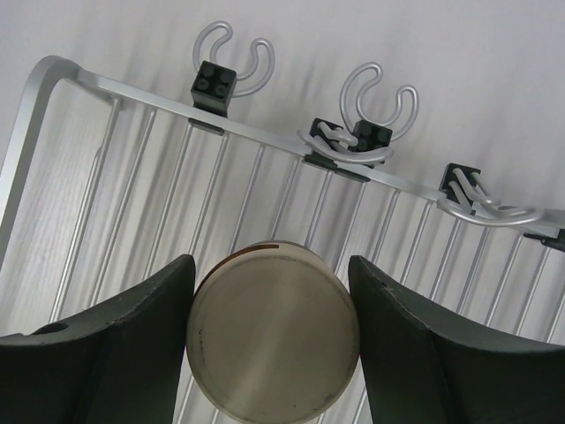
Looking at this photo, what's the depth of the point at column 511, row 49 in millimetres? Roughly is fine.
273
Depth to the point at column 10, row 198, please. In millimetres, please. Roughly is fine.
163
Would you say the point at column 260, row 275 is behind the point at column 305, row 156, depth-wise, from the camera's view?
no
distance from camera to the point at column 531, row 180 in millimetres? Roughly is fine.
283
